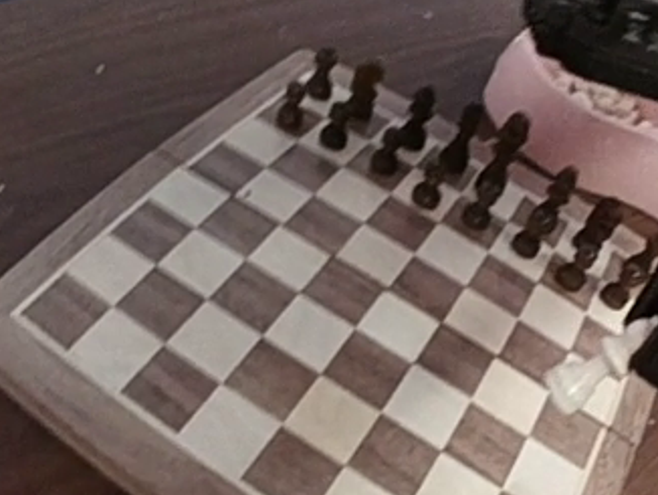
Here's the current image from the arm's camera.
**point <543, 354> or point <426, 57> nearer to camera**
point <543, 354>

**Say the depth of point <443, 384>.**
about 11.6 in

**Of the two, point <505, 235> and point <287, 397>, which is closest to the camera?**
point <287, 397>

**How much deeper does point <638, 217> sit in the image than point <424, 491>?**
about 7.1 in

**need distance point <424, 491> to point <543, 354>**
about 3.8 in

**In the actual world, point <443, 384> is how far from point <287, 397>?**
about 2.8 in

